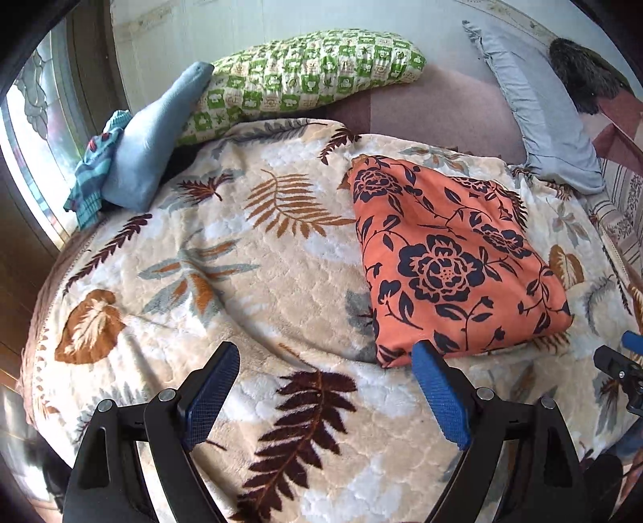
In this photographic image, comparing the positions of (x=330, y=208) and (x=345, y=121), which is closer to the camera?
(x=330, y=208)

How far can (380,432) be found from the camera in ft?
0.630

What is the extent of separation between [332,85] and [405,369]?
548 mm

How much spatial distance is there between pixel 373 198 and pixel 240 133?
405mm

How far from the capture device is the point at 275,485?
0.534 feet

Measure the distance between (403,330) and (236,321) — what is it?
0.590 ft

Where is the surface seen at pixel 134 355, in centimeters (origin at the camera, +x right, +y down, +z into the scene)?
(-22.8, 10.0, 22.9)

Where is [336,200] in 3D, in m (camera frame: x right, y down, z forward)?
(0.023, -0.117, 0.396)

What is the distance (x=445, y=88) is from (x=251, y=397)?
0.728 m

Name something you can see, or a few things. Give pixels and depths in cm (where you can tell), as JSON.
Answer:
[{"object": "cream leaf-print blanket", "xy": [257, 290], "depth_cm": 30.0}, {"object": "green checked pillow", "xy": [306, 77], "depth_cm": 43.2}, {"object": "pale blue pillow", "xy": [539, 113]}]

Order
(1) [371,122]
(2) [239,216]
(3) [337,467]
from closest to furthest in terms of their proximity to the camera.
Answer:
(3) [337,467] → (2) [239,216] → (1) [371,122]

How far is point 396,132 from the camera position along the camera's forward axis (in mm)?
532

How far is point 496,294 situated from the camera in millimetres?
205

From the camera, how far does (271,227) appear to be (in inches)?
14.43

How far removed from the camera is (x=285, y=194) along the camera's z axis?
0.416 meters

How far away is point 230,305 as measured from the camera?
286mm

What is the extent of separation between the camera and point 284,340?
25.3 centimetres

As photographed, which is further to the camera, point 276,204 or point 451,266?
point 276,204
